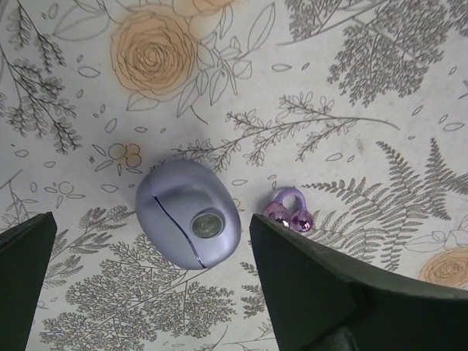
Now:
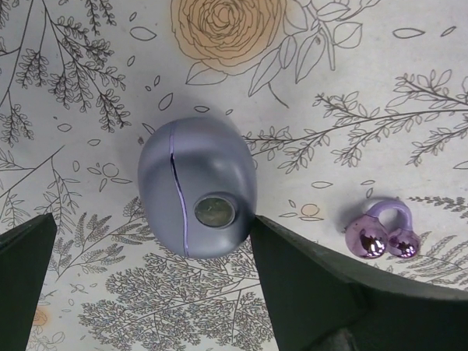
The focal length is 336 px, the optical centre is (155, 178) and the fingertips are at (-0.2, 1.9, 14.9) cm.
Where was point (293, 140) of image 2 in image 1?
[214, 149]
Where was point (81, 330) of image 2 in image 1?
[42, 348]
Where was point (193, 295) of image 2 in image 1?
[147, 293]
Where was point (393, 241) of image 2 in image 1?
[295, 220]
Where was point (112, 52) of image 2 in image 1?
[63, 87]
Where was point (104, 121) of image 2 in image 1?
[59, 145]
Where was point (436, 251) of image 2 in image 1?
[325, 225]
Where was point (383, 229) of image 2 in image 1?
[287, 211]
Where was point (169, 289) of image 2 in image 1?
[125, 291]
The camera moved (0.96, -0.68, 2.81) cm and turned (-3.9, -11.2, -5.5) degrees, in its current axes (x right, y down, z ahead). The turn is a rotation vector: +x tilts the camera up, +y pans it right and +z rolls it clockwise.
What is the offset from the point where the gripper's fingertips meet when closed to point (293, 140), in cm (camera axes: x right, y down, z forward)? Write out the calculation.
Match in image 1: (214, 149)
Lens distortion: small
Corrected for the turn = (214, 149) rotated by (3.9, 11.2, 5.5) degrees = (290, 133)
Parallax in y = 133 - 140 = -7 px, too small to triangulate
Estimated depth ≈ 13.6 cm
Right of the camera = (x - centre x) · depth / focal length = (293 - 155) · 13.6 / 336 = 5.6 cm
Down from the camera = (y - centre y) · depth / focal length = (140 - 178) · 13.6 / 336 = -1.5 cm
Offset = (right, down, depth) - fingertips = (5.6, -1.5, 13.6) - (-0.2, 1.9, 14.9) = (5.8, -3.4, -1.3) cm
Between the fingers? no
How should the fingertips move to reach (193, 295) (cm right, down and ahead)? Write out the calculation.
Match in image 1: (147, 293)
Lens distortion: small
Corrected for the turn = (147, 293) rotated by (3.9, 11.2, 5.5) degrees = (203, 271)
Parallax in y = 271 - 295 = -24 px
Pixels from centre = 271 - 178 = 93 px
Depth = (focal length · move down - pixels from centre · move ahead) / parallax = (336 · (-0.68) - 93 · 2.81) / (-24) = (-228.48 - 261.33) / (-24) = -489.81 / (-24) = 20.4 cm
Right of the camera = (x - centre x) · depth / focal length = (193 - 155) · 20.4 / 336 = 2.3 cm
Down from the camera = (y - centre y) · depth / focal length = (295 - 178) · 20.4 / 336 = 7.1 cm
Offset = (right, down, depth) - fingertips = (2.3, 7.1, 20.4) - (-0.2, 1.9, 14.9) = (2.5, 5.2, 5.5) cm
Between the fingers? no
